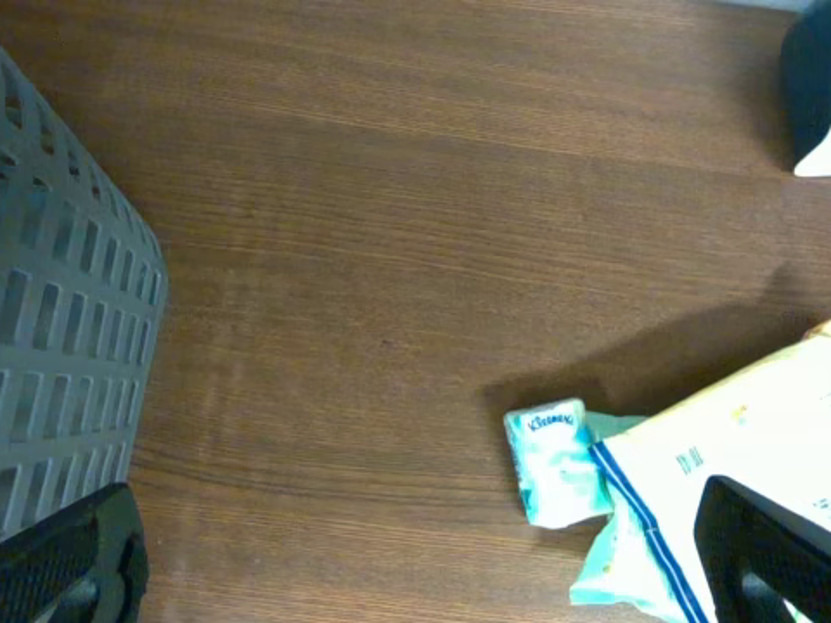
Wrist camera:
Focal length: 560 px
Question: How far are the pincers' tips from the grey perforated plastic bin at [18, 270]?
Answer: ~19.3 cm

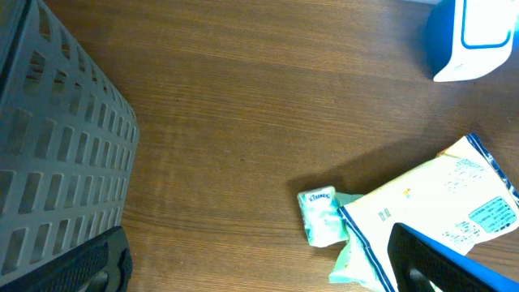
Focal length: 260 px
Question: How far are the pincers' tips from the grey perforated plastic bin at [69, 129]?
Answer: ~19.5 cm

